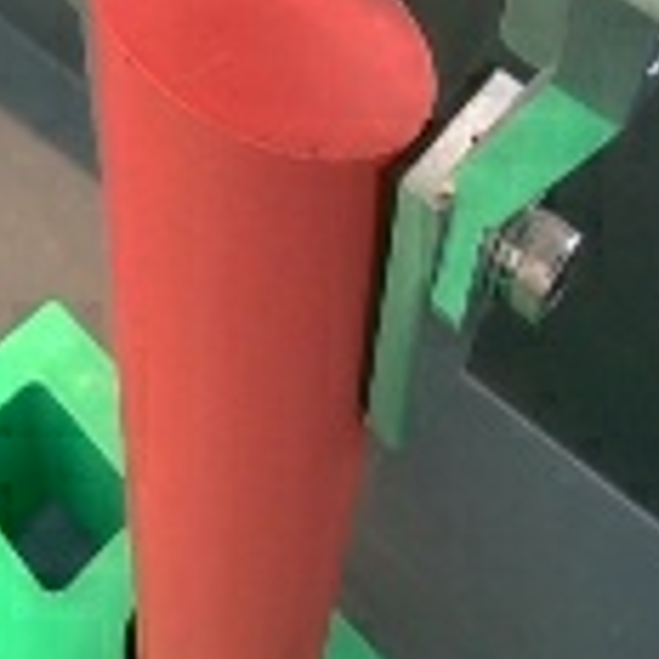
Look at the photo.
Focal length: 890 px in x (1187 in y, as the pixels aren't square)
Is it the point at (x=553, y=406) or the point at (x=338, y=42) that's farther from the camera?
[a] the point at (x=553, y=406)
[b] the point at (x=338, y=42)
a
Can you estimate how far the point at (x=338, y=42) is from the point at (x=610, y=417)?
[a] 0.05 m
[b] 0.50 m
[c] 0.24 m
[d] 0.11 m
c
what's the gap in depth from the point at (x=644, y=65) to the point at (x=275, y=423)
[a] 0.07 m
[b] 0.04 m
b
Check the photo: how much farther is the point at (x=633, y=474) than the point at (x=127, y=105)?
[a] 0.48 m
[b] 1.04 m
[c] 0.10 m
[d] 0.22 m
d
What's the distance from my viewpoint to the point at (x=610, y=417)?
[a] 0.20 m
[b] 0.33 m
b
